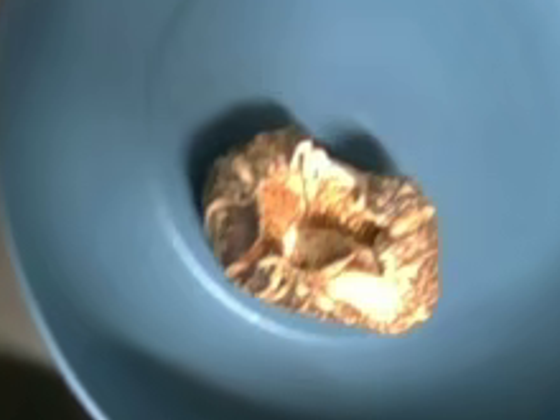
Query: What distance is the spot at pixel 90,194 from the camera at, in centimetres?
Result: 20.7
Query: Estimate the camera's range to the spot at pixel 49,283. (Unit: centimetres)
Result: 17.2
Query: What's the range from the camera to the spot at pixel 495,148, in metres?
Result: 0.251
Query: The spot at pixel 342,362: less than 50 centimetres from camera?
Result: Yes.
